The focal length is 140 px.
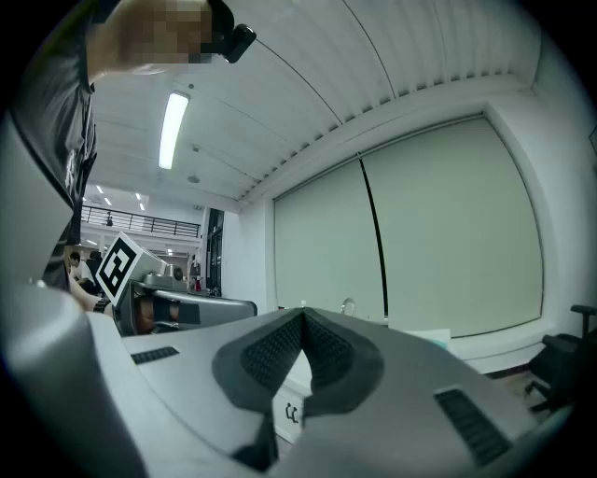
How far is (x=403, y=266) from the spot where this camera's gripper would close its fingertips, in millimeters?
1508

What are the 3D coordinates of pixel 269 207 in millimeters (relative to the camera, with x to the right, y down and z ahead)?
(-647, -617, 2673)

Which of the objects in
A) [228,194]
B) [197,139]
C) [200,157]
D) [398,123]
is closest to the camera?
[398,123]

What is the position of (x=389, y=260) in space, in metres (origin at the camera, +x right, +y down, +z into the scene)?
(0.898, 0.223, 1.311)

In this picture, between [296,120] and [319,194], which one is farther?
[319,194]

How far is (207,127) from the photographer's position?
4.278ft

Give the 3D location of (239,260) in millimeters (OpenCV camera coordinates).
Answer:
(-1485, 511, 3140)

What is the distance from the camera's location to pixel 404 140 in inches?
49.04

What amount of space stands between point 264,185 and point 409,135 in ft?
7.828

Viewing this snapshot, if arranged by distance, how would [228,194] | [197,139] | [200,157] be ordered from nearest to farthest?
[197,139] → [200,157] → [228,194]

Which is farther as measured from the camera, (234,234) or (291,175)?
(234,234)

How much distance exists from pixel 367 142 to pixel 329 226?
1186mm

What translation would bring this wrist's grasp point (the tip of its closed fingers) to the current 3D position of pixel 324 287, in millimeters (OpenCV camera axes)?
(297, 580, 1693)

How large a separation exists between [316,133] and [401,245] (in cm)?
175.2

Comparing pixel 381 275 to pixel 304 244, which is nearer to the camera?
pixel 381 275

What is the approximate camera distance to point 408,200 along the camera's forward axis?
123.0 centimetres

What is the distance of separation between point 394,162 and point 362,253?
111.8 cm

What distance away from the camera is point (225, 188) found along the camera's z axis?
268.6cm

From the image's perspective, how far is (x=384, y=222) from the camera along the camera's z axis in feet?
4.532

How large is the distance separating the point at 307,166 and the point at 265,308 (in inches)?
96.44

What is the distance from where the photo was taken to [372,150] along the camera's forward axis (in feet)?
4.914

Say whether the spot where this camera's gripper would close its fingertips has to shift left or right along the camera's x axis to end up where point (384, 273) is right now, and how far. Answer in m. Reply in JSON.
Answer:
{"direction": "right", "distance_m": 0.866}

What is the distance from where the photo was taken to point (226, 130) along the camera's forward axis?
142.5cm

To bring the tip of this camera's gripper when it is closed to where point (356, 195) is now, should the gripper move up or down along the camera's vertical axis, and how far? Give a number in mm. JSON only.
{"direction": "up", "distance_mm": 590}

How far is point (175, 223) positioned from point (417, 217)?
7028mm

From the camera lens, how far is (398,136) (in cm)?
127.4

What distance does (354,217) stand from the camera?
1.621 m
